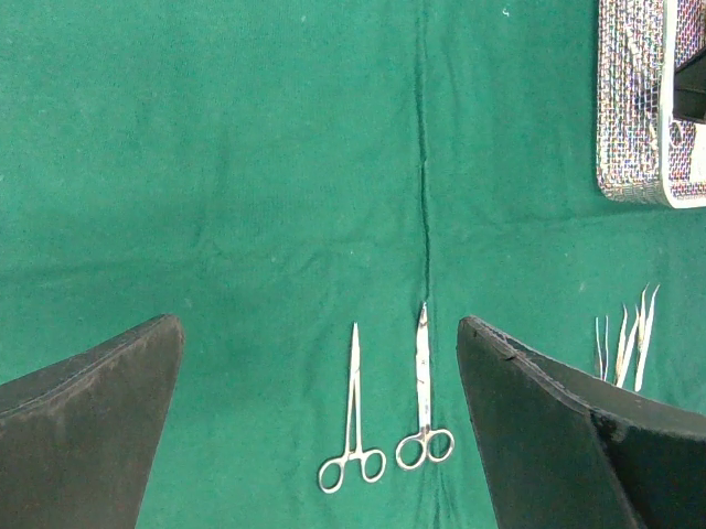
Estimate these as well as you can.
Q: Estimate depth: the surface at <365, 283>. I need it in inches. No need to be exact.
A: 14 inches
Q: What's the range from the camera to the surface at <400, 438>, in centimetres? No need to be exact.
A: 38 centimetres
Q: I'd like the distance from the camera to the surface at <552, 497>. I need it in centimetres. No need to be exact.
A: 8 centimetres
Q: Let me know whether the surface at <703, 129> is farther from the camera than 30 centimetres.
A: Yes
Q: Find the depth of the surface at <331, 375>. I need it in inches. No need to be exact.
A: 13 inches
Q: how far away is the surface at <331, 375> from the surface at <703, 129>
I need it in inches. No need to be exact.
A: 19 inches
